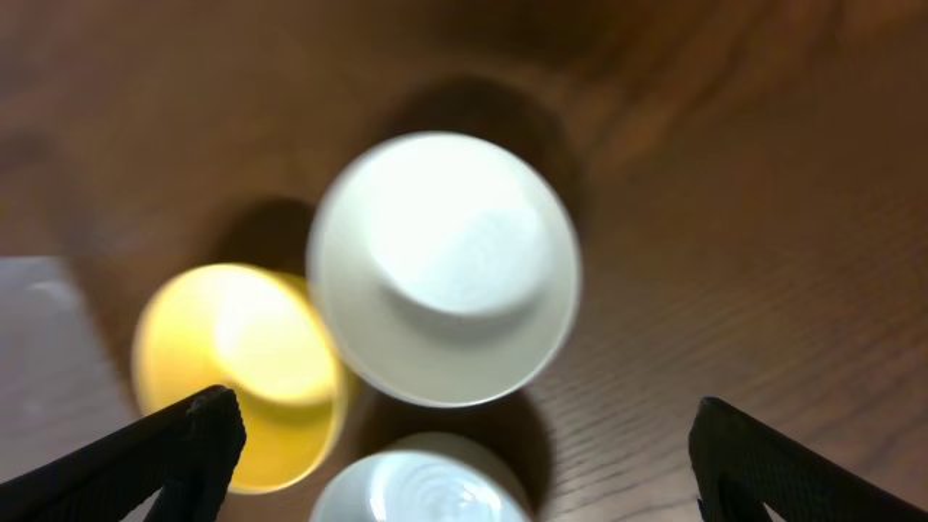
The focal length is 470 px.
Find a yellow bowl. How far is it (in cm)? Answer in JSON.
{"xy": [229, 331], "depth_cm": 27.9}
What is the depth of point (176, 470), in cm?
8.0
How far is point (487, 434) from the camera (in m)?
0.249
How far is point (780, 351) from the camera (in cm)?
21.0
